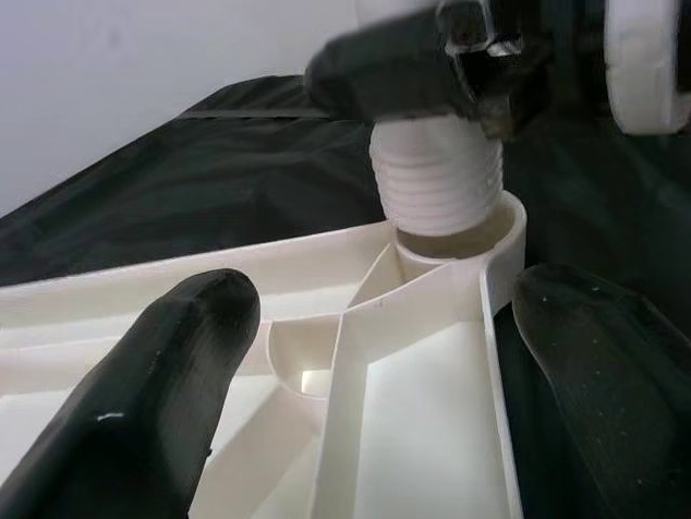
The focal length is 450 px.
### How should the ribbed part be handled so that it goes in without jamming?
Keep it upright and in line with the round opening, then lower it gently without forcing it.

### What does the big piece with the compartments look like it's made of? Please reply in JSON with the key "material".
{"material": "plastic"}

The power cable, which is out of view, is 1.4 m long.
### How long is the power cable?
1.4 m

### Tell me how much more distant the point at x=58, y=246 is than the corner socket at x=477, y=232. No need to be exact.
approx. 18 cm

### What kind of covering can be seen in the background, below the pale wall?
It's a dark, wrinkled sheet that looks black or very dark green.

